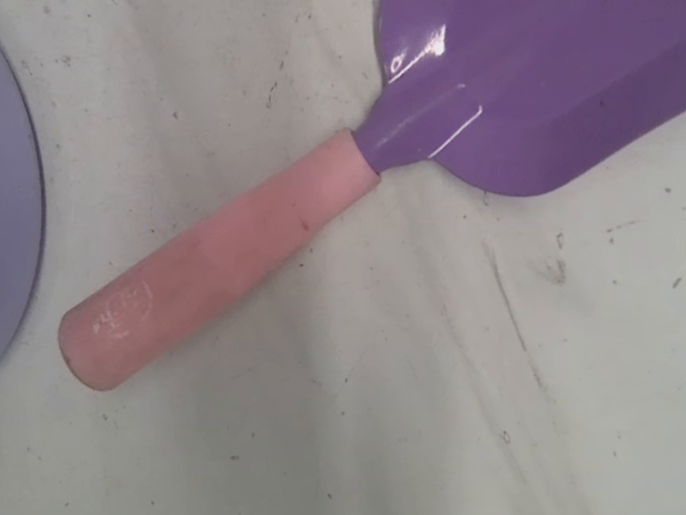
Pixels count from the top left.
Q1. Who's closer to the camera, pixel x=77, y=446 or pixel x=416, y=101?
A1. pixel x=416, y=101

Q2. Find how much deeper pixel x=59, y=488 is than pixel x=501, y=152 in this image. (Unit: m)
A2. 0.072 m

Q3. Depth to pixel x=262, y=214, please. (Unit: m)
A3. 0.180 m

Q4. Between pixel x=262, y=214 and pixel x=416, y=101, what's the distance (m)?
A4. 0.049 m

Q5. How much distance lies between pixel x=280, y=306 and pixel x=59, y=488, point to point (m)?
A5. 0.109 m

